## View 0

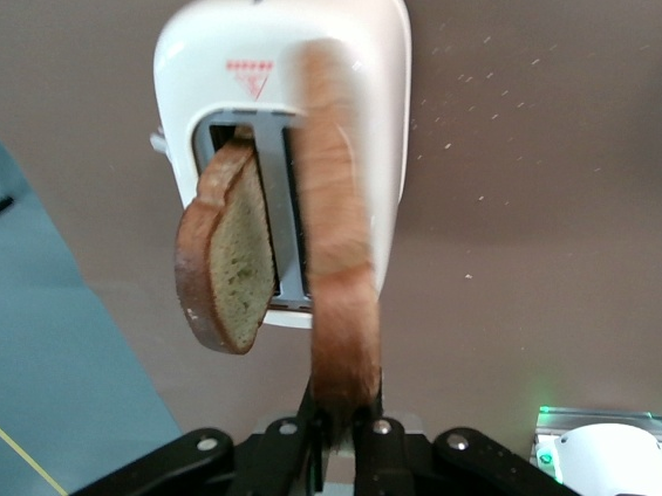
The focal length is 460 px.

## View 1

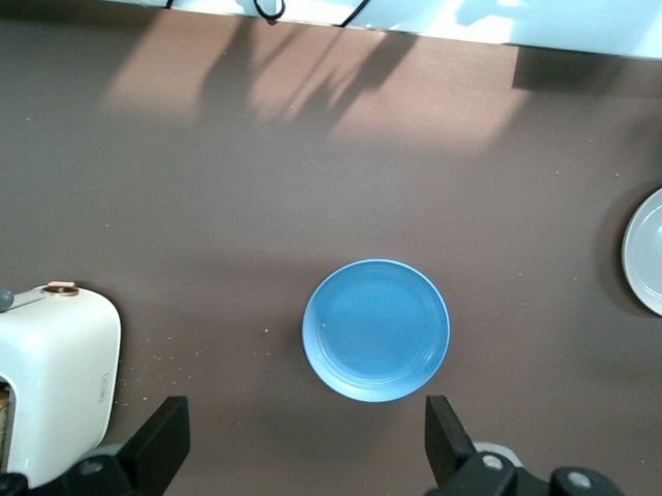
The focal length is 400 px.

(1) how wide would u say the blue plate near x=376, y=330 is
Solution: Around 199 millimetres
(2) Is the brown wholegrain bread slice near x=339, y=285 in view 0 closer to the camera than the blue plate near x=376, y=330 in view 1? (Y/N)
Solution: Y
